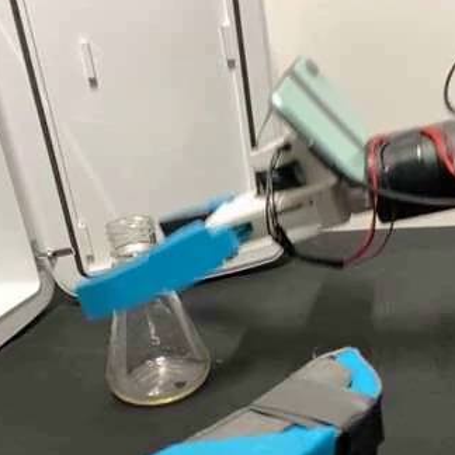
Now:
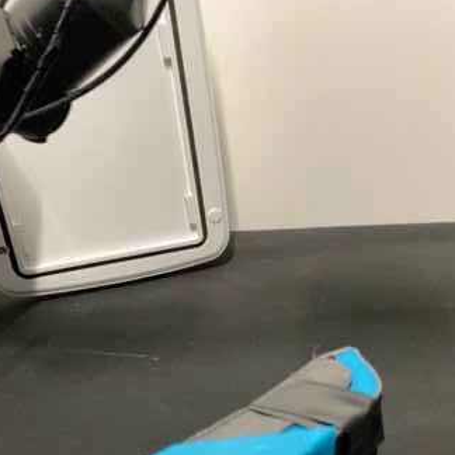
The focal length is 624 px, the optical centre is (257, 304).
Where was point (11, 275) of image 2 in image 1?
[76, 277]
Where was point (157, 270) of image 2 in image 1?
[219, 271]
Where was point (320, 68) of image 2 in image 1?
[384, 66]
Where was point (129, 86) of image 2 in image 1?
[193, 88]
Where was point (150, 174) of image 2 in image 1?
[212, 176]
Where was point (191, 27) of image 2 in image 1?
[255, 28]
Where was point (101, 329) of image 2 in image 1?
hidden
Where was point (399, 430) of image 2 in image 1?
out of view
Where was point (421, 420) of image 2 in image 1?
out of view
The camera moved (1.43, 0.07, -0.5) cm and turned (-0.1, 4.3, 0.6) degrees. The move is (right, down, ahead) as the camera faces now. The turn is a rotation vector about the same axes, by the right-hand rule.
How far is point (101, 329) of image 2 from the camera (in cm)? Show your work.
Match in image 1: hidden, so can't triangulate
Depth by eye ≈ 59.8 cm
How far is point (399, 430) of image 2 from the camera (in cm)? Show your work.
Match in image 1: out of view, so can't triangulate
Depth by eye ≈ 39.9 cm
